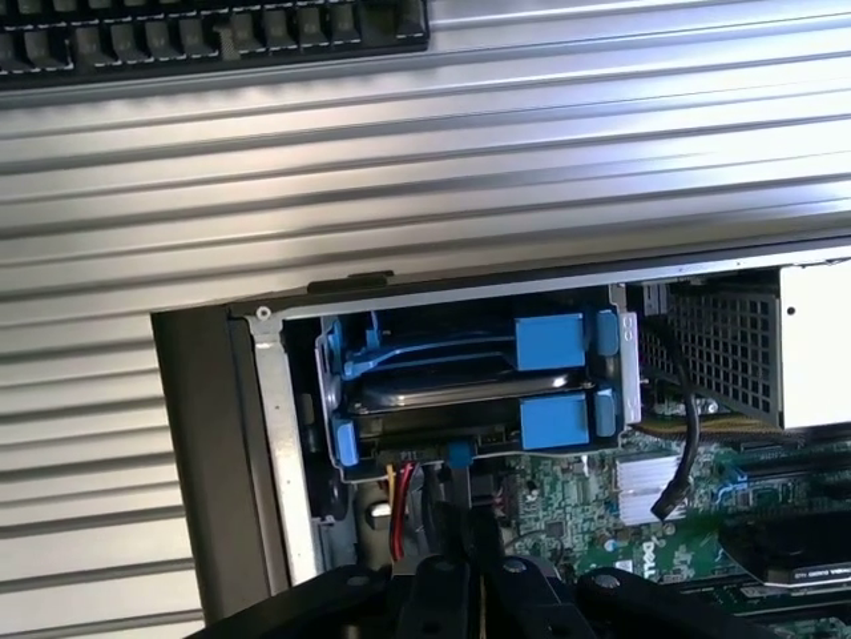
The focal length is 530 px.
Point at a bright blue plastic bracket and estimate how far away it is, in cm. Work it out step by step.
Pixel: (548, 340)
Edges: (516, 345), (584, 340)
Size in the image = sqrt((584 - 516)**2 + (345 - 340)**2) = 68 px
True size ~ 2.7 cm
Depth = focal length * true size / size in the image = 530 * 2.7 / 68 = 21.0 cm
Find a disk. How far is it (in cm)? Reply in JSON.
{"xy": [460, 390], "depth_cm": 21.2}
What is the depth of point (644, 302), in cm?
21.8
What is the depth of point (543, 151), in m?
0.353
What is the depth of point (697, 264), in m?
0.187
